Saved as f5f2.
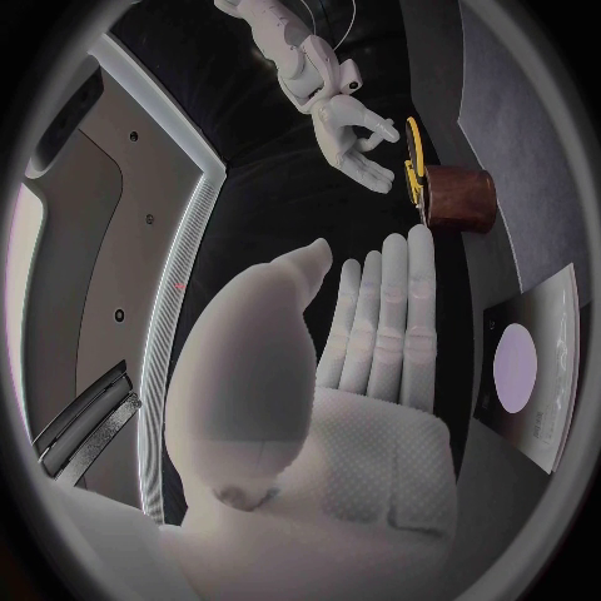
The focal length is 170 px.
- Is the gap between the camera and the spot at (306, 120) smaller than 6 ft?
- yep
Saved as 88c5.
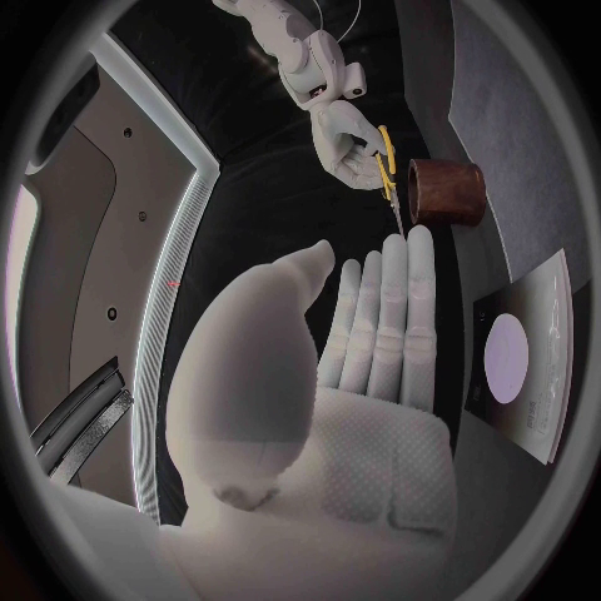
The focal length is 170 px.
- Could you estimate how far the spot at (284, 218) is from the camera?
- 2.9 ft
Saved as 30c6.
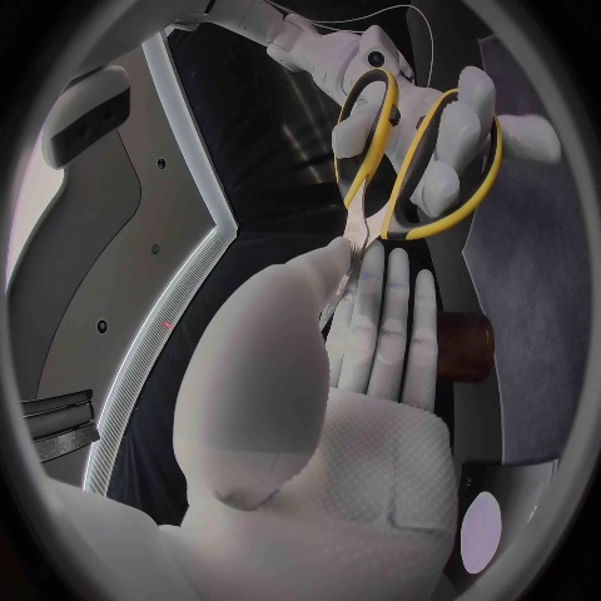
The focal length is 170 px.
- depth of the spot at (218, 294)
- 4.0 ft
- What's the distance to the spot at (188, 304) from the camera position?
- 4.1 ft
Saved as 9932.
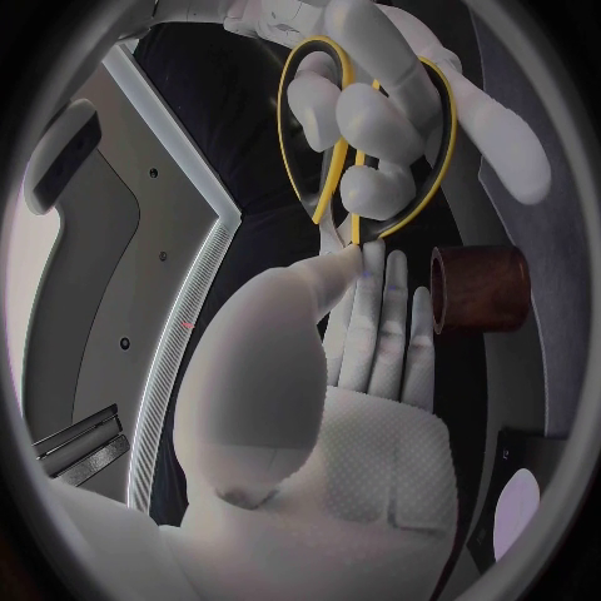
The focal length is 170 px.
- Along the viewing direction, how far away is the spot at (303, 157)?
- 3.6 ft
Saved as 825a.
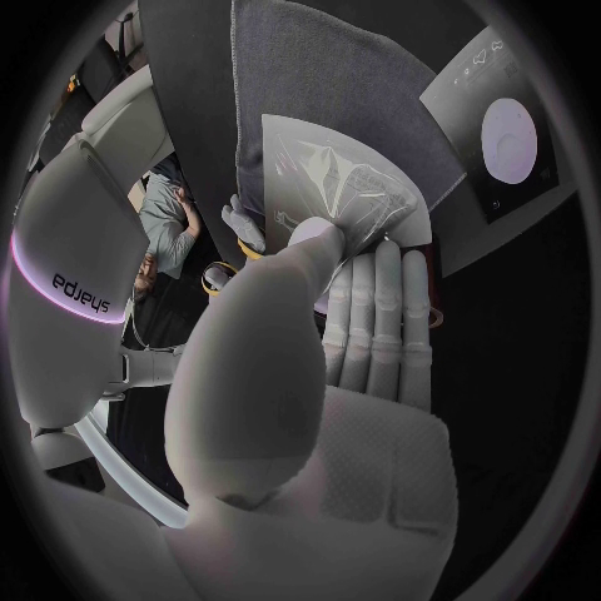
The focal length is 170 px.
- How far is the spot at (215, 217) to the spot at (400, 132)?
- 1.4 ft
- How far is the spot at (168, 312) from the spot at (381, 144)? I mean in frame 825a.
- 4.9 ft
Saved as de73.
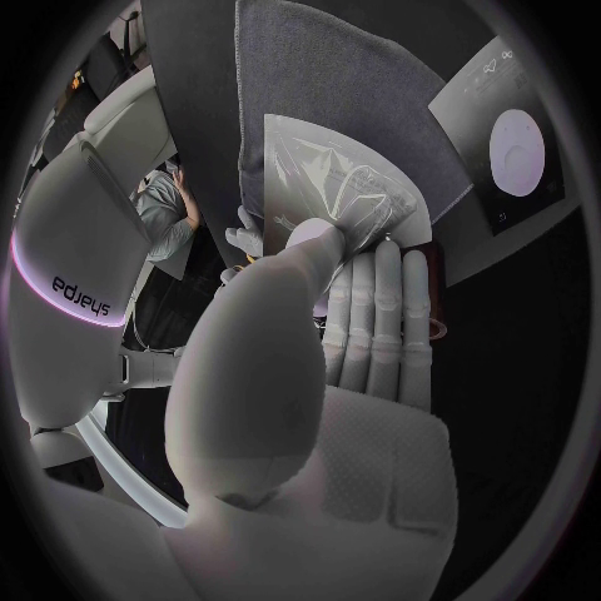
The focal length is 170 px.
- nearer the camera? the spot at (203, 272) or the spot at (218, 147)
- the spot at (218, 147)
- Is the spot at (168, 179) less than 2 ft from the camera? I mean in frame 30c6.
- nope
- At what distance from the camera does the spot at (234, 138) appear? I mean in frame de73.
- 0.7 ft
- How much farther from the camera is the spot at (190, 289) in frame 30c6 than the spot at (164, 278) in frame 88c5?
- 0.7 ft
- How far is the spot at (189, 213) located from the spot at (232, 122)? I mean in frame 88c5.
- 2.3 ft
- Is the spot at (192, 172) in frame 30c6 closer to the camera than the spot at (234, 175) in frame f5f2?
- yep
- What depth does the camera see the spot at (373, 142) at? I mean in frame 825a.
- 0.5 ft
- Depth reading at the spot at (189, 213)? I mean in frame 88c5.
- 3.9 ft
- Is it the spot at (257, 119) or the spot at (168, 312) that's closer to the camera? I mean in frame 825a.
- the spot at (257, 119)
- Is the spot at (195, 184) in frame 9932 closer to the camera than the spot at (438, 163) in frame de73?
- nope
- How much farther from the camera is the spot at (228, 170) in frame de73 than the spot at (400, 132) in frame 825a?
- 0.4 ft
